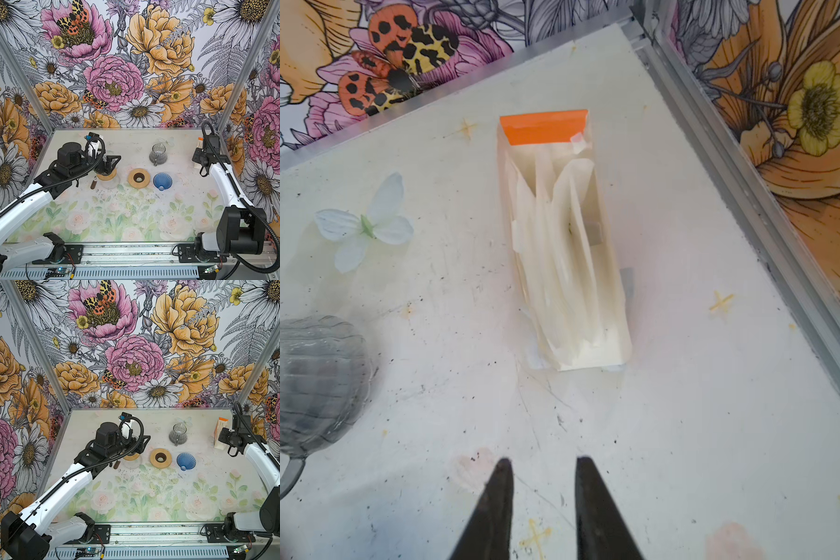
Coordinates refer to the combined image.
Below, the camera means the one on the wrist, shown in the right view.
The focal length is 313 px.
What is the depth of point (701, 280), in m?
0.271
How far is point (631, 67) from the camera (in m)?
0.339
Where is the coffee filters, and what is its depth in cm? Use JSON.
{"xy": [561, 271], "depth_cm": 18.1}
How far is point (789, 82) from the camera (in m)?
0.272
